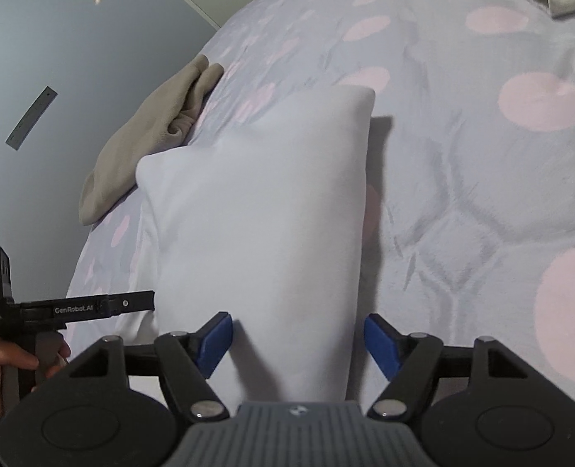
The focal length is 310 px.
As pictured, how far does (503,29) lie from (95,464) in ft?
1.242

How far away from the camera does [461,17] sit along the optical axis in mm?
240

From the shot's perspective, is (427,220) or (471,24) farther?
(471,24)

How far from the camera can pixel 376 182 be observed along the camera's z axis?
20.4 centimetres

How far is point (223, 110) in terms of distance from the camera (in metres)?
0.498

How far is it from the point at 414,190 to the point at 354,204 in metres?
0.046

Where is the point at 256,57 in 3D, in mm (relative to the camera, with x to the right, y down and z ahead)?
(-68, -372, 574)

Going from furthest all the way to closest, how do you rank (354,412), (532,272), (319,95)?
(319,95), (532,272), (354,412)

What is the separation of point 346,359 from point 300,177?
0.323 feet

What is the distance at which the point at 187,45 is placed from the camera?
7.010 feet

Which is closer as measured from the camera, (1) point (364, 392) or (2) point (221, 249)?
(1) point (364, 392)

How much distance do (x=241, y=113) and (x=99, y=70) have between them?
191.9cm

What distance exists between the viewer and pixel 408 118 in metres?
0.216

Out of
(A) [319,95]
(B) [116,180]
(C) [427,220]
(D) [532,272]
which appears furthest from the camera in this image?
(B) [116,180]

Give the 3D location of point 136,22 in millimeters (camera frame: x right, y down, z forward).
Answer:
(-1201, -1667, 1782)

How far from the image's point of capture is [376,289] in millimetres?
163

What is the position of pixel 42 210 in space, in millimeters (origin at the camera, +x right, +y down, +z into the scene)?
(-1369, -138, 1310)

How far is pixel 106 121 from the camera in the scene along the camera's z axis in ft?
5.409

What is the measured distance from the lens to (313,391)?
12.2cm

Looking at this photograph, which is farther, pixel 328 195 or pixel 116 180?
pixel 116 180

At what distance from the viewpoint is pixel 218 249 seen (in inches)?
7.11

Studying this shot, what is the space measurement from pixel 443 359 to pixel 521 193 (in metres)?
0.114

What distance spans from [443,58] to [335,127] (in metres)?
0.160
